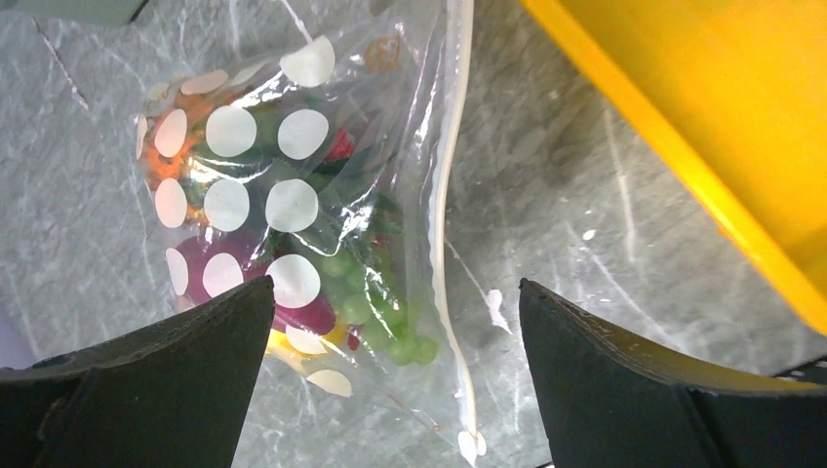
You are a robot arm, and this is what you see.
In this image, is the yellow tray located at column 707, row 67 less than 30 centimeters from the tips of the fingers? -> yep
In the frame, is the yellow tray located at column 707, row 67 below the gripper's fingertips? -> Nope.
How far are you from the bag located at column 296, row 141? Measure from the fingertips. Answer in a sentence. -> The gap between the jaw tips and the bag located at column 296, row 141 is about 11.6 centimeters.
